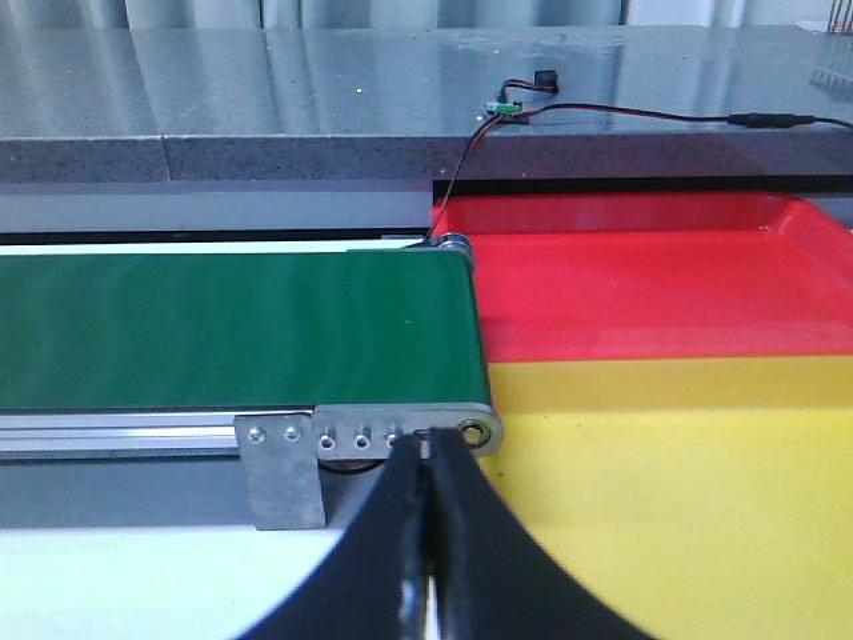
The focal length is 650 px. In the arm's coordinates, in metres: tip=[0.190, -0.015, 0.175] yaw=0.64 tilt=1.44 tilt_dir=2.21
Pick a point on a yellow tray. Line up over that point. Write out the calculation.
Yellow tray: at (668, 494)
Where the gripper would land: below the image
Gap right in the image ≈ 0.114 m
Gap up in the image ≈ 0.157 m
Image right, in the arm's axes = (cos(yaw), sin(yaw)) = (cos(0.64), sin(0.64)) = (0.802, 0.597)
Image up, in the arm's axes = (-sin(yaw), cos(yaw)) = (-0.597, 0.802)
Move = gap right * image right + gap up * image up = 0.114 * (0.802, 0.597) + 0.157 * (-0.597, 0.802) = (-0.002, 0.194) m
New position = tip + move = (0.190, -0.015) + (-0.002, 0.194) = (0.188, 0.179) m
Distance to move = sqrt((-0.002)^2 + 0.194^2) = 0.194 m
Already lined up (within 0.02 m)? 0.194 >= 0.02, so no
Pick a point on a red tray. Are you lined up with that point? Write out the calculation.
Red tray: at (640, 279)
Where the gripper would land: below the image
Gap right in the image ≈ 0.165 m
Gap up in the image ≈ 0.377 m
Image right, in the arm's axes = (cos(yaw), sin(yaw)) = (cos(0.64), sin(0.64)) = (0.802, 0.597)
Image up, in the arm's axes = (-sin(yaw), cos(yaw)) = (-0.597, 0.802)
Move = gap right * image right + gap up * image up = 0.165 * (0.802, 0.597) + 0.377 * (-0.597, 0.802) = (-0.093, 0.401) m
New position = tip + move = (0.190, -0.015) + (-0.093, 0.401) = (0.097, 0.386) m
Distance to move = sqrt((-0.093)^2 + 0.401^2) = 0.412 m
Lined up (within 0.02 m)? 0.412 >= 0.02, so no
